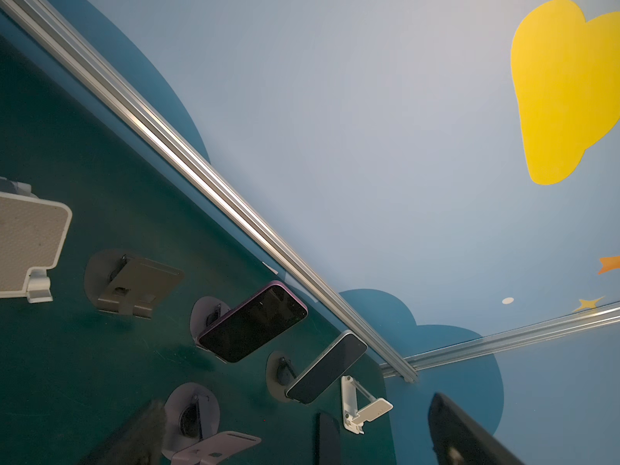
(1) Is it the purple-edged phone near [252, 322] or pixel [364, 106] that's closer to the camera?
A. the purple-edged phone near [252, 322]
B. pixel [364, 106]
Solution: A
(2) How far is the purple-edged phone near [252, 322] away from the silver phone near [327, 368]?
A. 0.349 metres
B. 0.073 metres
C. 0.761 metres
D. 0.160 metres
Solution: D
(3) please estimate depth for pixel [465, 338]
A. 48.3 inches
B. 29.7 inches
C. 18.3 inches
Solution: B
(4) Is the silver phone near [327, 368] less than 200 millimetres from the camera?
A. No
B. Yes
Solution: A
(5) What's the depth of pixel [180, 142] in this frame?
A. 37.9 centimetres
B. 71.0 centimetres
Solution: A
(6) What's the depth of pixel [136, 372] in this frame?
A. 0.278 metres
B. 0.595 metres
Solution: A
